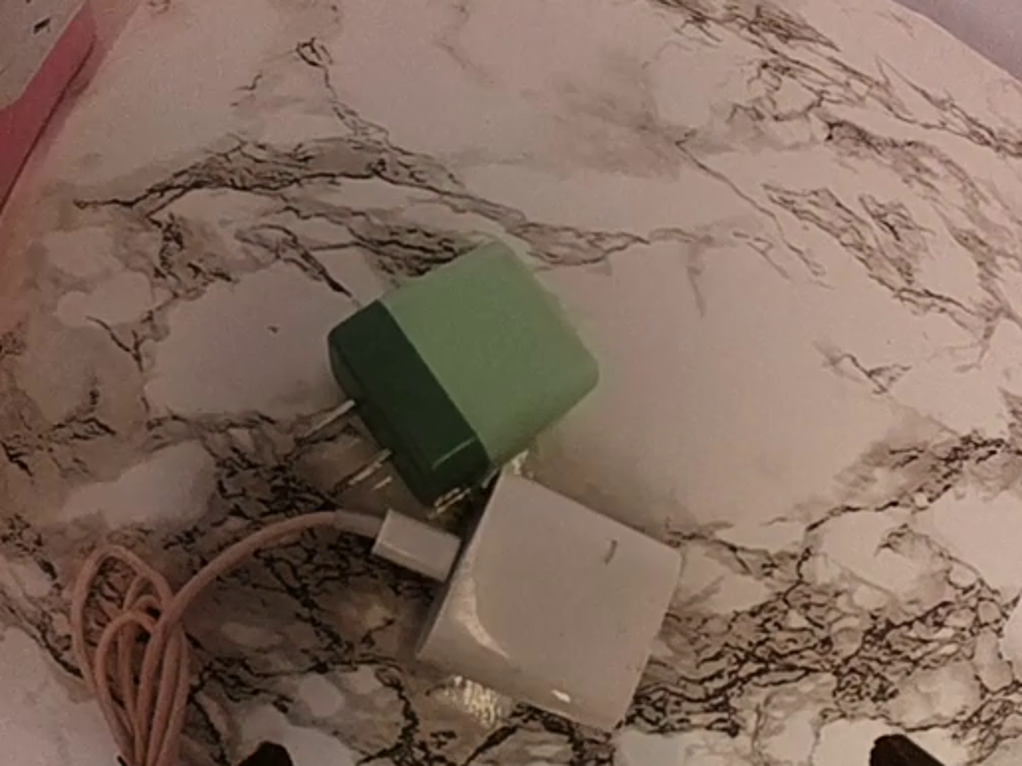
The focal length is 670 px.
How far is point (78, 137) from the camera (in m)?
0.141
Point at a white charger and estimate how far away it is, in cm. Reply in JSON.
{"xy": [548, 596], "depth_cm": 12.5}
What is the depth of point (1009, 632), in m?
0.191
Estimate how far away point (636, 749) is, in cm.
15.0
